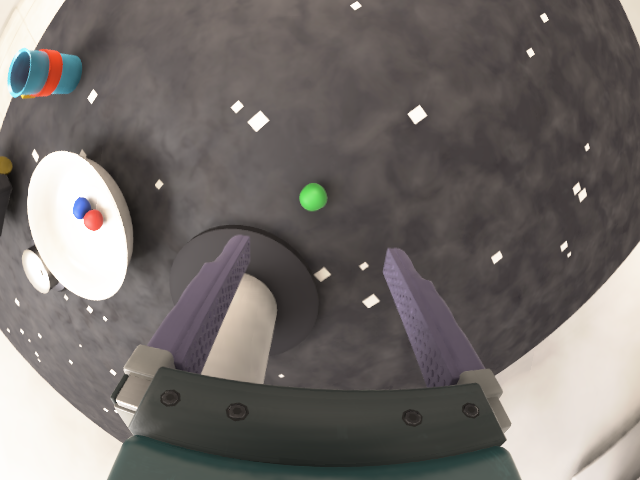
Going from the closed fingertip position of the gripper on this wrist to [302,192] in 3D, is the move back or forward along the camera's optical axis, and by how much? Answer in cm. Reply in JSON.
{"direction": "forward", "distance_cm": 10.3}

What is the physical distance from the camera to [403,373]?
39.6 cm

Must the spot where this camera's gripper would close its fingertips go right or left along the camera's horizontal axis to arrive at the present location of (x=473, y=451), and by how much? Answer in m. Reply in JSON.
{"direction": "right", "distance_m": 0.033}

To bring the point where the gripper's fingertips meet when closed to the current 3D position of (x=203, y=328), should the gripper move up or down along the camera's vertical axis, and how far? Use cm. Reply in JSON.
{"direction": "down", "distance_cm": 2.1}

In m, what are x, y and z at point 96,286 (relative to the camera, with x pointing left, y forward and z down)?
(0.297, 0.295, 0.062)

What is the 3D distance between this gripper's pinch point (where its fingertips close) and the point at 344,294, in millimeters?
181

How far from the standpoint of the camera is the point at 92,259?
307 mm

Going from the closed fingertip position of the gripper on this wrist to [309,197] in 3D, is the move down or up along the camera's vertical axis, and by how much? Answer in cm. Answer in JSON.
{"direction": "up", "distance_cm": 4.9}

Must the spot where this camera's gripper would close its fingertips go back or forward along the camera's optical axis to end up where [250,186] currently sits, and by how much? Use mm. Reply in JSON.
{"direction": "forward", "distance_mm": 119}

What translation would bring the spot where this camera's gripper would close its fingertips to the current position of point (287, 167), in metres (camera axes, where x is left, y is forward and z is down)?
(0.032, 0.112, -0.082)

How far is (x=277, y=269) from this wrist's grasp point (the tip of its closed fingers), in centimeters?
14.7

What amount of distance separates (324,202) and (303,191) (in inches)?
0.90

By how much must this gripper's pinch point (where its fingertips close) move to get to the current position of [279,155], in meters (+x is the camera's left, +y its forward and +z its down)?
(0.039, 0.107, -0.093)

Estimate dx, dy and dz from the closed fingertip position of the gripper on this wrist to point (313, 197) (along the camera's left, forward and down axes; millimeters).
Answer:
(5, 99, -49)

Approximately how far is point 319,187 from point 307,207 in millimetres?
22

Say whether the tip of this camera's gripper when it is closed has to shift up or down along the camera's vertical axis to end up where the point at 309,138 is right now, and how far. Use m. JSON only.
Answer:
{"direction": "up", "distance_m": 0.108}

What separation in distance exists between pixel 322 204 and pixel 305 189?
0.022 metres

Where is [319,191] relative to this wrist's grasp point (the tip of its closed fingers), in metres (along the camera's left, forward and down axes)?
(-0.001, 0.099, -0.055)

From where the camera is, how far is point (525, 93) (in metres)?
0.240

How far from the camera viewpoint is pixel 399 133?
266 mm
